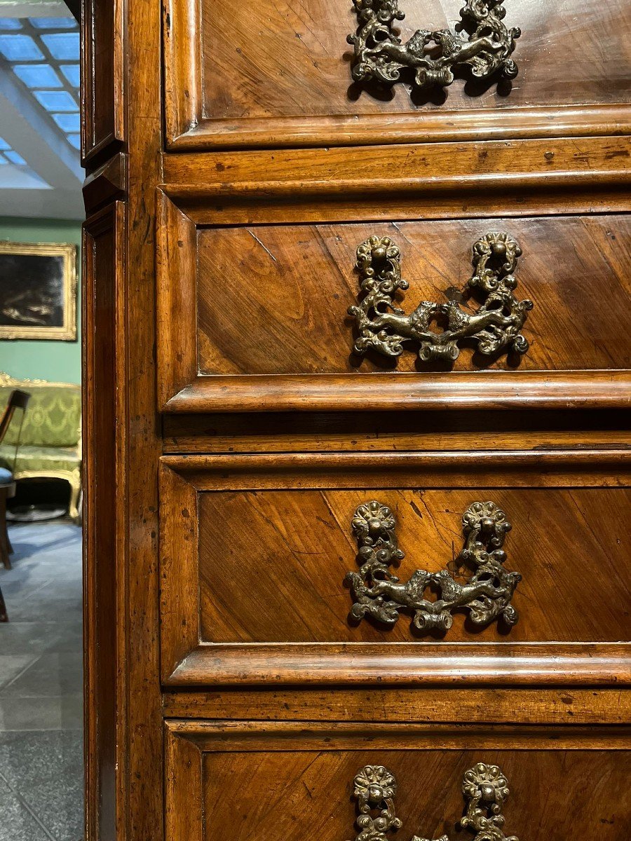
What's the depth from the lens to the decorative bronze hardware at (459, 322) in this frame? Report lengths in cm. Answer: approximately 58.7 cm
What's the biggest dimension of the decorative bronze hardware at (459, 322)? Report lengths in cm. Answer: approximately 13.0 cm
